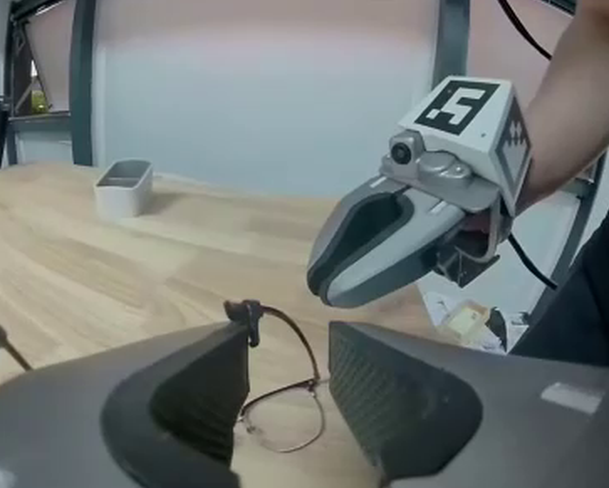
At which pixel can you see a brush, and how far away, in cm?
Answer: I don't see the brush anywhere in the frame.
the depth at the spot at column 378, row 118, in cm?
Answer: Depth: 91.1 cm.
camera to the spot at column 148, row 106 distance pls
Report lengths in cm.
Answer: Roughly 98.4 cm.
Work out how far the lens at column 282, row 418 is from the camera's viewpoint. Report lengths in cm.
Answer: About 18.2 cm.
